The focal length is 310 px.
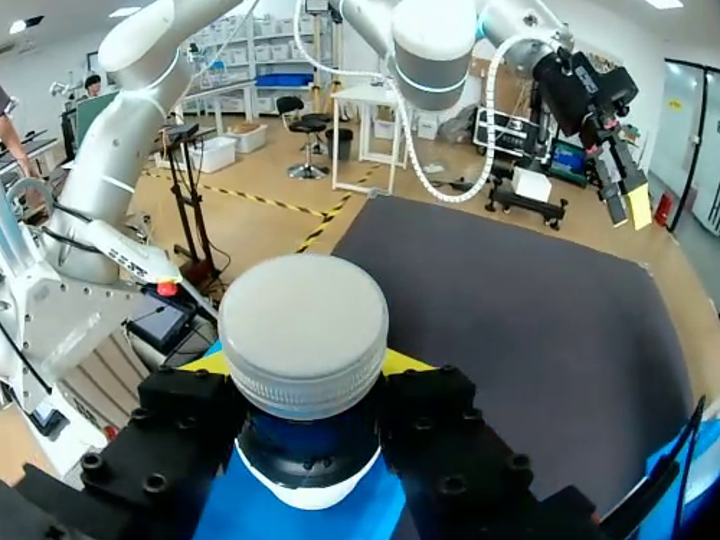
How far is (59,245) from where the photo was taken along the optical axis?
26.2 cm

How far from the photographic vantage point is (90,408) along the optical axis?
307 mm

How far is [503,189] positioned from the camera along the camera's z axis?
215.2 centimetres

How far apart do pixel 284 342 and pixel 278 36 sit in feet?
14.41

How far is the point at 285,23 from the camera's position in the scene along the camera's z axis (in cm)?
296.3

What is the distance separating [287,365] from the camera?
65mm

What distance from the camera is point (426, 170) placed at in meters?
2.70

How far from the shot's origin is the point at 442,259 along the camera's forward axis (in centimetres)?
43.6

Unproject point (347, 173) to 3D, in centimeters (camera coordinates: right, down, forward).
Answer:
(-9.5, -82.1, 251.1)

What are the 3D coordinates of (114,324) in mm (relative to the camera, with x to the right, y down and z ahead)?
(-359, 95, 341)

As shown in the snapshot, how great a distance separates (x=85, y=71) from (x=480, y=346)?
20.845 feet

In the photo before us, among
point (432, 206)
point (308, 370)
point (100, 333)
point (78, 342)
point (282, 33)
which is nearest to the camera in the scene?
point (308, 370)

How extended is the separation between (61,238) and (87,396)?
25.4 centimetres

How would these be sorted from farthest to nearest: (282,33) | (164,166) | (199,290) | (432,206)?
(282,33)
(164,166)
(199,290)
(432,206)

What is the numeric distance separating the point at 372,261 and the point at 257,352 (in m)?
0.36

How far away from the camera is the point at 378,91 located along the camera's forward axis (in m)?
2.02

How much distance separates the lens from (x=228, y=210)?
6.251ft

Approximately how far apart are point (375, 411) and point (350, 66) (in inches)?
168.73

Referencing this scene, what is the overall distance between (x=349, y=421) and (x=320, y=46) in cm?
414.1

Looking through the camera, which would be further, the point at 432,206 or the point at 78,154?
the point at 432,206

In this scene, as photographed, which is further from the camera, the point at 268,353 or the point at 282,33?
the point at 282,33

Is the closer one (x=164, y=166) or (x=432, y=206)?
(x=432, y=206)

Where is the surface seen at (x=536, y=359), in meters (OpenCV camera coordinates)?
(0.212, 0.110, 0.309)
